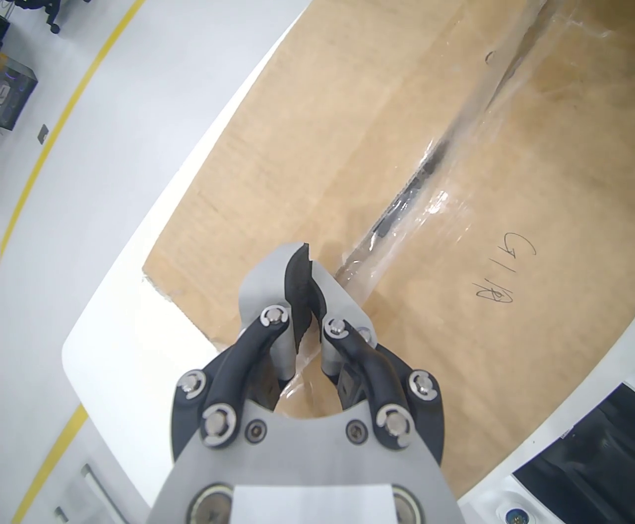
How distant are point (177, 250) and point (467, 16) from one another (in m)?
0.228

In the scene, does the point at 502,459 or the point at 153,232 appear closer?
the point at 502,459

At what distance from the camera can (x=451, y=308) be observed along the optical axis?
0.122m

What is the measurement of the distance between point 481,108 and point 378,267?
0.098 metres

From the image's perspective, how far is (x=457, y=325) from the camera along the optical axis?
12.1cm

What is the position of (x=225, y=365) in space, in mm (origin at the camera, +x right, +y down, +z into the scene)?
(-27, 33, 76)

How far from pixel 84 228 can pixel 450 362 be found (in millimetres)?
1834

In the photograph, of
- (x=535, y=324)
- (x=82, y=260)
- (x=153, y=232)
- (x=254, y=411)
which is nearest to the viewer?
(x=254, y=411)

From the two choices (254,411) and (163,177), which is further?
(163,177)

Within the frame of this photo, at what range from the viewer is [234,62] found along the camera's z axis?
1062mm

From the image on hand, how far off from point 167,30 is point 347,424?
189.4 centimetres

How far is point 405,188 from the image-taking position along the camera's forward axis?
127 mm

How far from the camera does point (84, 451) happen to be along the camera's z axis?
1293mm

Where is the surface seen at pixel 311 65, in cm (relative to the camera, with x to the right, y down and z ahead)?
(0.1, -12.3, 14.1)

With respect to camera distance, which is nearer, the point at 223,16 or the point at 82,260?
the point at 223,16

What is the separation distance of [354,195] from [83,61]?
232.6cm

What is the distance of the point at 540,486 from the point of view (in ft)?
1.493

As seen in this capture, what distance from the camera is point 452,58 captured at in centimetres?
11.9

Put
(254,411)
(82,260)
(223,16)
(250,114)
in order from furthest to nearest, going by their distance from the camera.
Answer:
(82,260) → (223,16) → (250,114) → (254,411)

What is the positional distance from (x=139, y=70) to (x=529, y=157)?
183.7cm

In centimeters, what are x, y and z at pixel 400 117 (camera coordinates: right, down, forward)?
(5.0, -8.1, 12.7)

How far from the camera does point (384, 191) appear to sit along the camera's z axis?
13.0 centimetres

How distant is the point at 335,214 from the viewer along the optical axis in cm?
13.8
